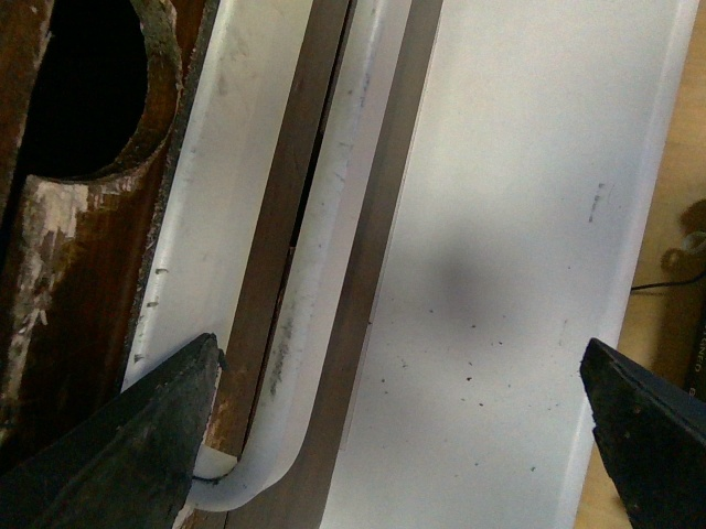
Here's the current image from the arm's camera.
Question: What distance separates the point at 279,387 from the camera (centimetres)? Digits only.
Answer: 8.6

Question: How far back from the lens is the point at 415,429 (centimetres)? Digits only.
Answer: 24.3

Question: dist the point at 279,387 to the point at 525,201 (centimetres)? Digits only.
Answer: 19.0

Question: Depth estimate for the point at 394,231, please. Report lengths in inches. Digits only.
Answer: 10.2

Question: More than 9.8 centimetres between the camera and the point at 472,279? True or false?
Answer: True

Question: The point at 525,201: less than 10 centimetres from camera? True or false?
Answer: False

